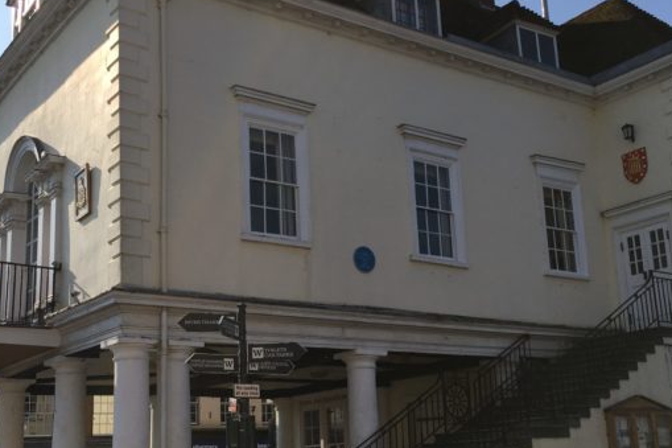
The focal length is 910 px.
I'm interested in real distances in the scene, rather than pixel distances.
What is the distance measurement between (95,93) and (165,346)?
14.7 ft

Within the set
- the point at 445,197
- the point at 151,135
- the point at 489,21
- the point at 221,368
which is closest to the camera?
the point at 221,368

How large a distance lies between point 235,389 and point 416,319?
7.50m

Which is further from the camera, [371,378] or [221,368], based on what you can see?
[371,378]

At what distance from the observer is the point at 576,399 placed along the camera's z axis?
51.6ft

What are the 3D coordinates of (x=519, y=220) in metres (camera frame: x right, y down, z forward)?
(3.72, -0.08, 18.36)

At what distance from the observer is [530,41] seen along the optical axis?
20.8m

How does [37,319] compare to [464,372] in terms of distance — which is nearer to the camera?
[37,319]

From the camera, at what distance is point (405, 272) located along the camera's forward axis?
16344 mm

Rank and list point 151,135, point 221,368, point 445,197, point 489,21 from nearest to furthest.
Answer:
point 221,368 → point 151,135 → point 445,197 → point 489,21

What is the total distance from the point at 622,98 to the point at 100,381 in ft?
43.0

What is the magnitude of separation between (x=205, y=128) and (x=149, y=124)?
0.97 m

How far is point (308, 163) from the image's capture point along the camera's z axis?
1565 cm

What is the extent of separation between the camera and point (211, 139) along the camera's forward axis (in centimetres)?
1462

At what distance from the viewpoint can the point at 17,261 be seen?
17464 mm

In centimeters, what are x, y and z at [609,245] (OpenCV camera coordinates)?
(598, 46, 1980)

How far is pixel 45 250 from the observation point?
16170mm

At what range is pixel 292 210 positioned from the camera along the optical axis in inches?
606

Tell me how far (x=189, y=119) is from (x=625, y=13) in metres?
14.2

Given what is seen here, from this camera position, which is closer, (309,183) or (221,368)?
(221,368)

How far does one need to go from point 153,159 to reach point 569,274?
9.33 metres

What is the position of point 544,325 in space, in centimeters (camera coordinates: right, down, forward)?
(416, 203, 1798)

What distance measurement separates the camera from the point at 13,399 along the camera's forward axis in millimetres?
17536
